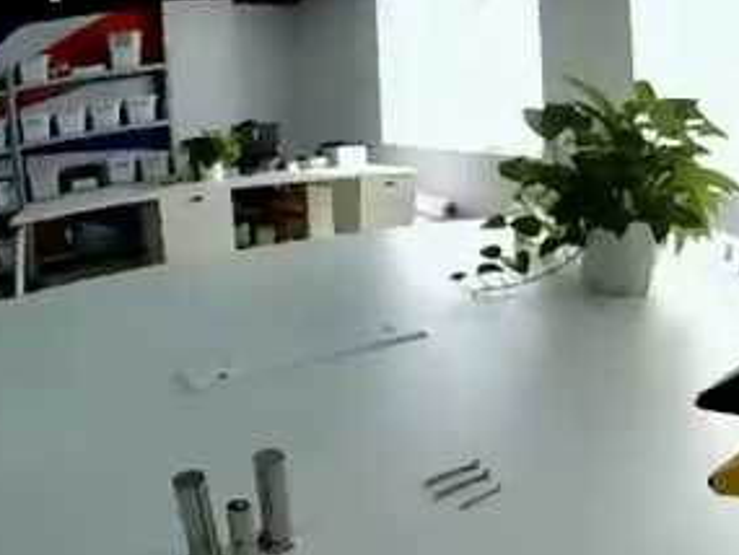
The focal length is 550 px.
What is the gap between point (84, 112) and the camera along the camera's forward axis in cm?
450.9

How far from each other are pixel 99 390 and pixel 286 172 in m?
3.249

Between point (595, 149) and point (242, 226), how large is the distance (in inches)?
129.03

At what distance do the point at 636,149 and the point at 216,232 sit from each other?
2.480 m

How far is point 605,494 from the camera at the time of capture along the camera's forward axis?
1.175ft

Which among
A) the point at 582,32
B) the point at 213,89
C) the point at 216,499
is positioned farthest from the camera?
the point at 213,89

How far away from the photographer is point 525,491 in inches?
14.33

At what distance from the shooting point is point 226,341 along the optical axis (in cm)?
64.6

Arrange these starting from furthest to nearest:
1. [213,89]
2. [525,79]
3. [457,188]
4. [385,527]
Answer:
[213,89] > [457,188] > [525,79] > [385,527]

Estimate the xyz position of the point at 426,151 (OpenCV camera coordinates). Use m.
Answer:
(0.457, -0.988, 4.213)

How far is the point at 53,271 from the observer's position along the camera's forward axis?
404.2 cm

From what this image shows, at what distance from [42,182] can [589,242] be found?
489.8cm

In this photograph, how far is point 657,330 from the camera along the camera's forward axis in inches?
27.82

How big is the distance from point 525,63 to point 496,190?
896mm

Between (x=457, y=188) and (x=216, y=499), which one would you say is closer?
(x=216, y=499)

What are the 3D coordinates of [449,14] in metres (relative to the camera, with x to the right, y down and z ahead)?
(0.648, -1.985, 3.759)

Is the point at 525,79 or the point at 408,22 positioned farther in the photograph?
the point at 408,22

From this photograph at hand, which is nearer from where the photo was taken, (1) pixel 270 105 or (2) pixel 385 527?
(2) pixel 385 527

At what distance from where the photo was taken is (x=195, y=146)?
338.1cm

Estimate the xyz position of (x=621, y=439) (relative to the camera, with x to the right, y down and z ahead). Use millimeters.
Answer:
(225, 129, 433)

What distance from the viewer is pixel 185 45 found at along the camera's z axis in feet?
16.506

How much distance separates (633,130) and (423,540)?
765 millimetres

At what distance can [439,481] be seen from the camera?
0.378 metres
